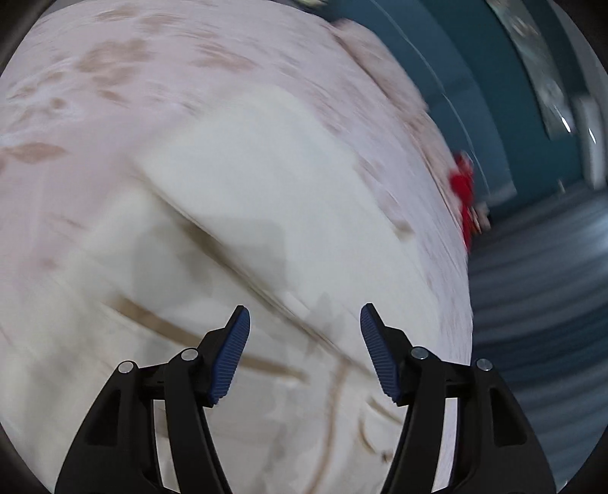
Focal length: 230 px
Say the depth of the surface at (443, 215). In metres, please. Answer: Around 1.000 m.
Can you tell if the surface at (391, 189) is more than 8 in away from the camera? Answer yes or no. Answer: Yes.
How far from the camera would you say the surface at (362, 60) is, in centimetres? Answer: 84.3 cm or so.
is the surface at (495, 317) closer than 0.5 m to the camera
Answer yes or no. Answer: No.
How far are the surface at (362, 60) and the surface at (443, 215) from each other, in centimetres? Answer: That's roughly 86.3 cm.
